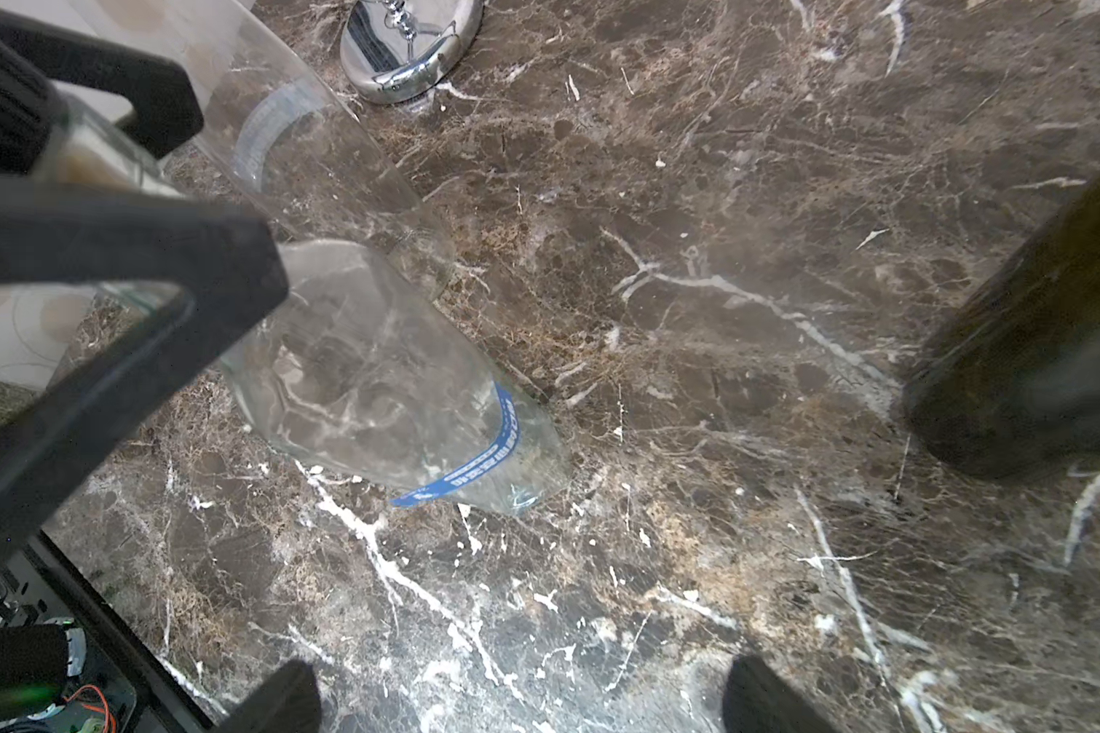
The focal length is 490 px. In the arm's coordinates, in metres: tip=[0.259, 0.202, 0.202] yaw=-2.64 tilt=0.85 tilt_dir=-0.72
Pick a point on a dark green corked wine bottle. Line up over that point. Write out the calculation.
Dark green corked wine bottle: at (1069, 370)
Where the gripper would land: (651, 620)
Offset right in the picture ≈ 0.140 m
Offset up in the picture ≈ 0.075 m
Picture right, in the arm's axes = (cos(yaw), sin(yaw)) = (cos(-2.64), sin(-2.64)) = (-0.877, -0.481)
Picture up, in the arm's axes = (-sin(yaw), cos(yaw)) = (0.481, -0.877)
Move = offset right × picture right + offset up × picture up = 0.140 × (-0.877, -0.481) + 0.075 × (0.481, -0.877) = (-0.087, -0.133) m
Goal = tip + move = (0.259, 0.202) + (-0.087, -0.133) = (0.172, 0.069) m
Distance to move = √((-0.087)² + (-0.133)²) = 0.159 m
Lined up before the move (within 0.02 m)? 0.159 ≥ 0.02, so no
